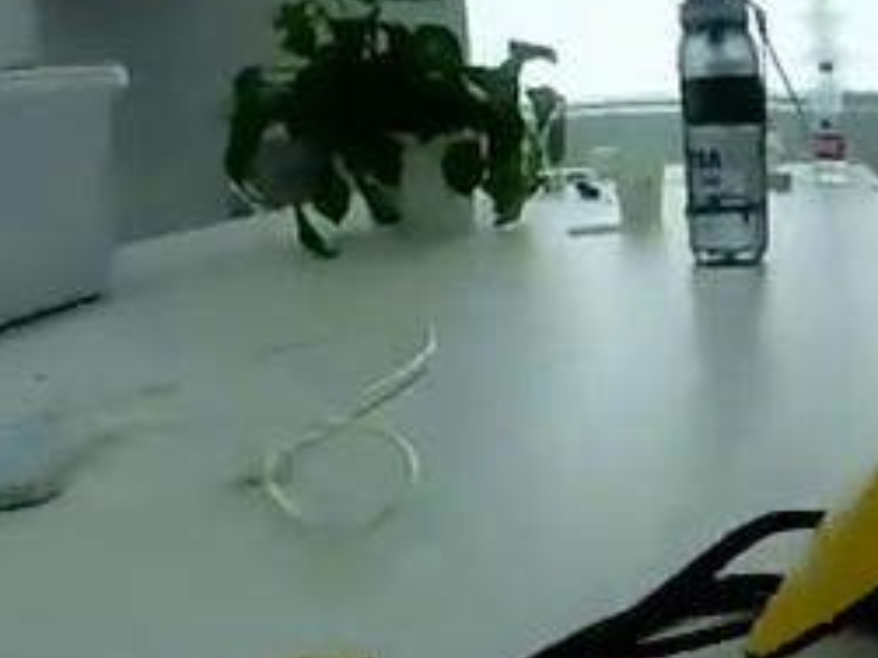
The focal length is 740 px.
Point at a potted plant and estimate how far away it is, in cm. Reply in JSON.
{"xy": [365, 96], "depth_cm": 79.2}
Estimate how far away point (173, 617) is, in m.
0.20
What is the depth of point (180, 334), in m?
0.54
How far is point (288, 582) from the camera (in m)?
0.22
